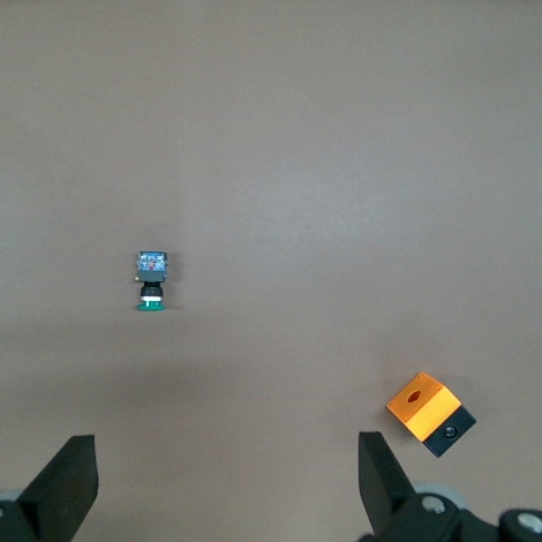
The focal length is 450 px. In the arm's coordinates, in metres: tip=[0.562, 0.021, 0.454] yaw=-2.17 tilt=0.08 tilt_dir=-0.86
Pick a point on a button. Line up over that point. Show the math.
Button: pixel (152, 280)
Going straight down, the gripper lands at: (240, 308)
Gap right in the image ~ -0.114 m
Gap up in the image ~ 0.041 m
Image right, in the arm's axes = (cos(yaw), sin(yaw)) = (cos(-2.17), sin(-2.17)) = (-0.564, -0.826)
Image up, in the arm's axes = (-sin(yaw), cos(yaw)) = (0.826, -0.564)
Move = gap right * image right + gap up * image up = -0.114 * (-0.564, -0.826) + 0.041 * (0.826, -0.564) = (0.098, 0.071) m
Target = tip + move = (0.562, 0.021) + (0.098, 0.071) = (0.660, 0.092) m
Distance to move = sqrt(0.098**2 + 0.071**2) = 0.121 m
Lined up before the move (within 0.02 m)? 0.121 >= 0.02, so no
